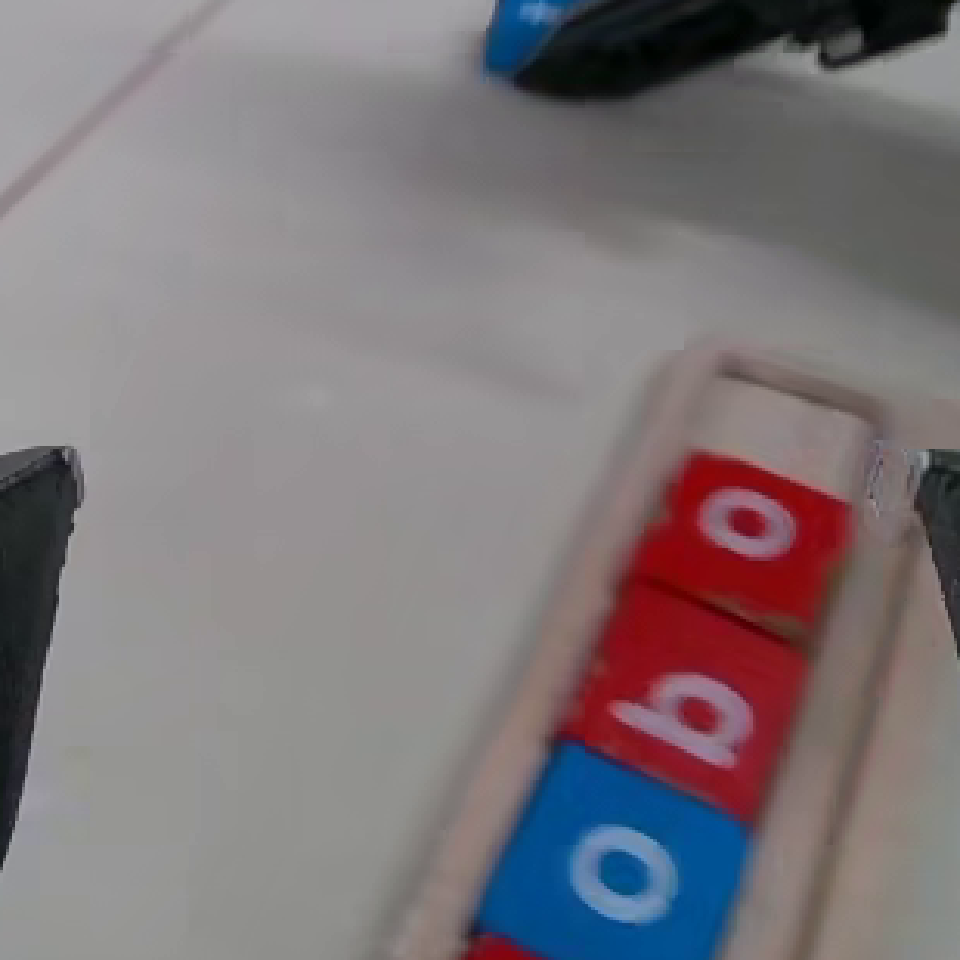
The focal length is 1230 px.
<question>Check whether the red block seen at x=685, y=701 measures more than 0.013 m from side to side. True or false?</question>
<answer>true</answer>
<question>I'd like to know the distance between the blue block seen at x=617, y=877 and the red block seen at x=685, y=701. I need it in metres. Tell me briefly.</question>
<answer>That's roughly 0.031 m.</answer>
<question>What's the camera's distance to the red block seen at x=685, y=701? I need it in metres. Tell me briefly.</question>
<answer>0.189 m or so.</answer>
